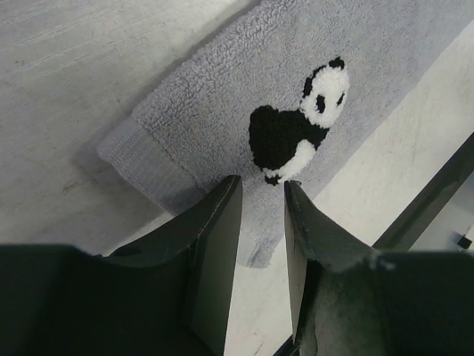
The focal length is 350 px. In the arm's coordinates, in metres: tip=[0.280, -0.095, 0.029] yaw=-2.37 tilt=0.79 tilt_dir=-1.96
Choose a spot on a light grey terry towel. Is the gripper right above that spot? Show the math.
Light grey terry towel: pixel (312, 68)
Spot straight below the gripper: (245, 173)
Error right in the image ≈ 0.041 m
Error up in the image ≈ 0.038 m
Image right, in the arm's axes = (cos(yaw), sin(yaw)) = (cos(-2.37), sin(-2.37)) = (-0.717, -0.697)
Image up, in the arm's axes = (-sin(yaw), cos(yaw)) = (0.697, -0.717)
Move = error right · image right + error up · image up = 0.041 · (-0.717, -0.697) + 0.038 · (0.697, -0.717) = (-0.003, -0.056) m
New position = tip + move = (0.280, -0.095) + (-0.003, -0.056) = (0.277, -0.151) m
Length of the move = √((-0.003)² + (-0.056)²) = 0.056 m
Lined up (within 0.02 m)? 0.056 ≥ 0.02, so no
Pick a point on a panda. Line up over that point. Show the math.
Panda: pixel (286, 137)
Spot straight below the gripper: (245, 173)
Error right in the image ≈ 0.024 m
Error up in the image ≈ 0.009 m
Image right, in the arm's axes = (cos(yaw), sin(yaw)) = (cos(-2.37), sin(-2.37)) = (-0.717, -0.697)
Image up, in the arm's axes = (-sin(yaw), cos(yaw)) = (0.697, -0.717)
Move = error right · image right + error up · image up = 0.024 · (-0.717, -0.697) + 0.009 · (0.697, -0.717) = (-0.011, -0.023) m
New position = tip + move = (0.280, -0.095) + (-0.011, -0.023) = (0.269, -0.118) m
Length of the move = √((-0.011)² + (-0.023)²) = 0.025 m
Already lined up (within 0.02 m)? 0.025 ≥ 0.02, so no
